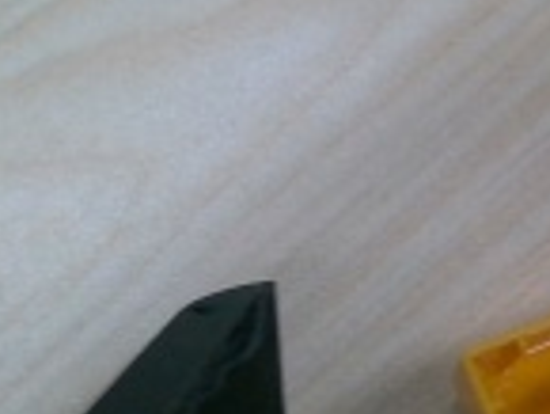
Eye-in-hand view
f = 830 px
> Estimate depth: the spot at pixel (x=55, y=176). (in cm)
Approx. 13.7 centimeters
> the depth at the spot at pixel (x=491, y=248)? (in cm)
Approx. 12.3 centimeters
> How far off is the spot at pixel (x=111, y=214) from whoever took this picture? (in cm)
Approx. 13.4 centimeters
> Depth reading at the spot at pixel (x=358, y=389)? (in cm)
Approx. 11.9 centimeters
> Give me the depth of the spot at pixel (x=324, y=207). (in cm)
Approx. 12.9 centimeters
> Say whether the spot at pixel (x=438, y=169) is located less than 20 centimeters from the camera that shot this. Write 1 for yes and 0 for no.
1
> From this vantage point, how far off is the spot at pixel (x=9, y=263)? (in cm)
Approx. 13.3 centimeters
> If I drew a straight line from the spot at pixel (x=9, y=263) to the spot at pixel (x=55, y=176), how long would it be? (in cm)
Approx. 1.5 centimeters
